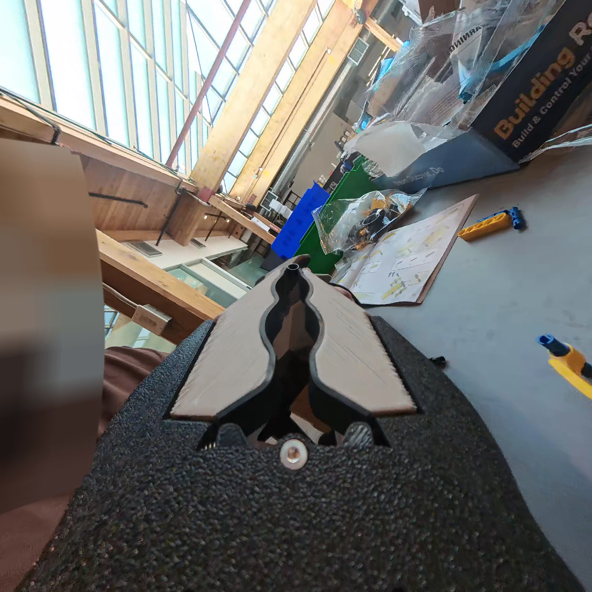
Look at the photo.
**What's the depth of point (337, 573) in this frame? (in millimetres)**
38 mm

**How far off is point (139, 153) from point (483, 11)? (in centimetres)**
530 cm

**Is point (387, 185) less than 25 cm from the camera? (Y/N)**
N

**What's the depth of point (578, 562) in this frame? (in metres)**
0.08 m

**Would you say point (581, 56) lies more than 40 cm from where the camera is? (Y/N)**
N

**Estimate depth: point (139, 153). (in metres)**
4.17 m

